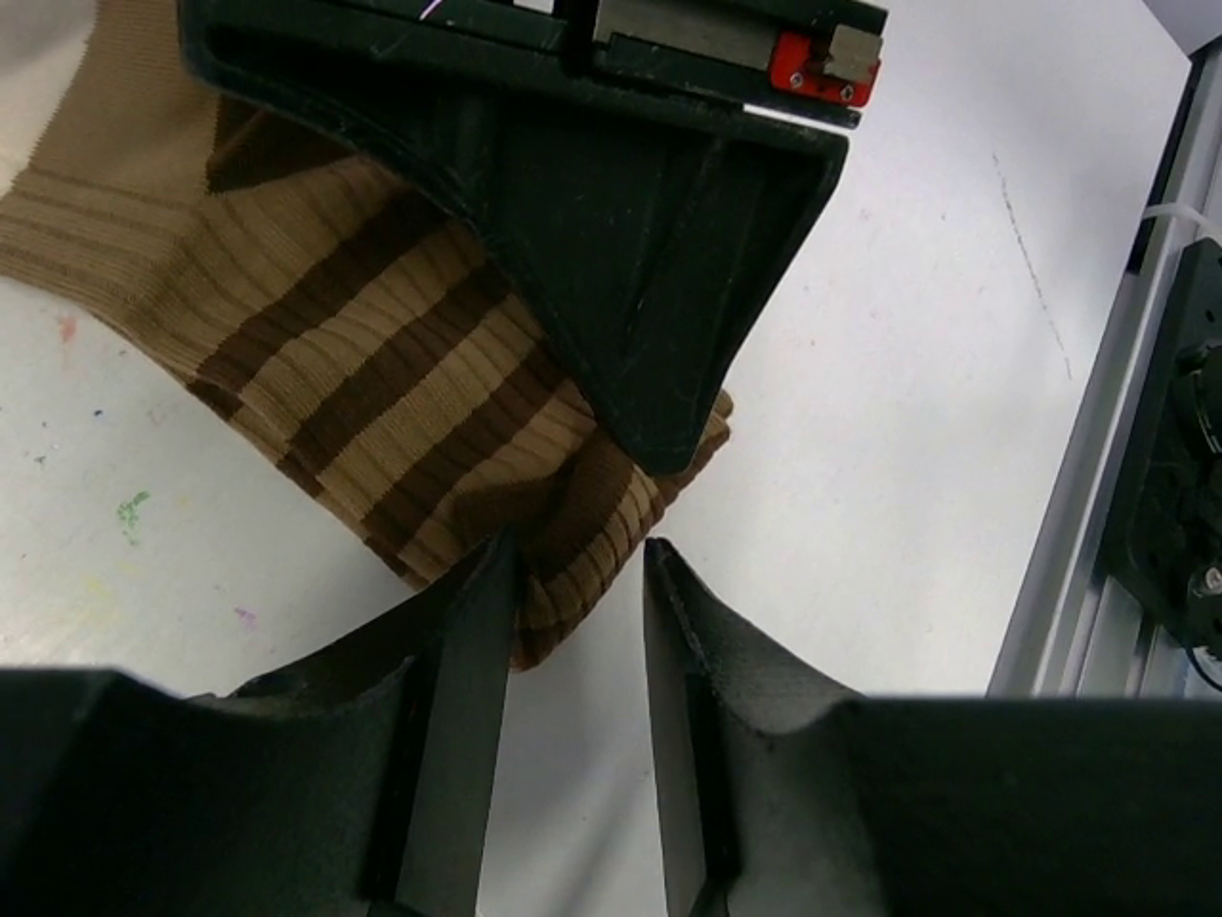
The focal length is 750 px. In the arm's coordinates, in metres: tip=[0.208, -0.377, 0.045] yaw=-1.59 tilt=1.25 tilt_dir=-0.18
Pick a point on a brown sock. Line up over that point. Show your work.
Brown sock: at (337, 316)
Where the gripper would land: (538, 571)
Gap right in the picture ≈ -0.050 m
Gap up in the picture ≈ 0.053 m
Picture right, in the arm's axes = (cos(yaw), sin(yaw)) = (cos(-1.59), sin(-1.59)) = (-0.019, -1.000)
Picture up, in the arm's axes = (-sin(yaw), cos(yaw)) = (1.000, -0.019)
Move = gap right · picture right + gap up · picture up = -0.050 · (-0.019, -1.000) + 0.053 · (1.000, -0.019) = (0.054, 0.049) m
Goal = tip + move = (0.208, -0.377) + (0.054, 0.049) = (0.262, -0.328) m
Distance to move = √(0.054² + 0.049²) = 0.073 m
Lined up to begin with (within 0.02 m)? 0.073 ≥ 0.02, so no
